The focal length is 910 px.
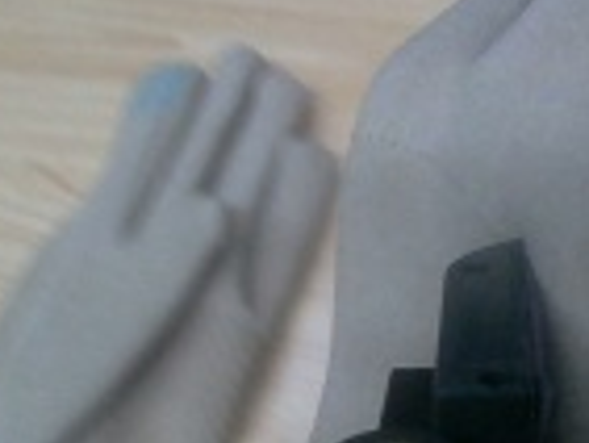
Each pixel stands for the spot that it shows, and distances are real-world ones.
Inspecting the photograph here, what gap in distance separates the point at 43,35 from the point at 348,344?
25.4 cm

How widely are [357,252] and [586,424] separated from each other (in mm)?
53

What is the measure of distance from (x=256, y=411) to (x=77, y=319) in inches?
2.03

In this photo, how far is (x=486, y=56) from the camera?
14.0cm

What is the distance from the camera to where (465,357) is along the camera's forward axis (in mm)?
78

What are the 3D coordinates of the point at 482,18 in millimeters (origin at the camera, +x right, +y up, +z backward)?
(32, 34, -152)

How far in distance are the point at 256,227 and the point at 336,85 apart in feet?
0.204

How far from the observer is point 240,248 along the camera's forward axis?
25.0 centimetres

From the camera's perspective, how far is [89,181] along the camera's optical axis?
0.300 metres

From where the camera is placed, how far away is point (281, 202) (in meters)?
0.270

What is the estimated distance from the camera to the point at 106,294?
248mm

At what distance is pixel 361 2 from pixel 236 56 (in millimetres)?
48

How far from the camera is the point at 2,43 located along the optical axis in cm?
35.1

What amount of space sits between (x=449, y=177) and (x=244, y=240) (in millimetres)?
131

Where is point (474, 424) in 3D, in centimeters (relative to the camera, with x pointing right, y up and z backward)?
(1.5, -1.7, -7.3)

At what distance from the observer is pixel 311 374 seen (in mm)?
238

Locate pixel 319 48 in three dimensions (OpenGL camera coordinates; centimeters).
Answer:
(0.9, 5.7, -30.7)

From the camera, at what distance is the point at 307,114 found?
0.293 meters
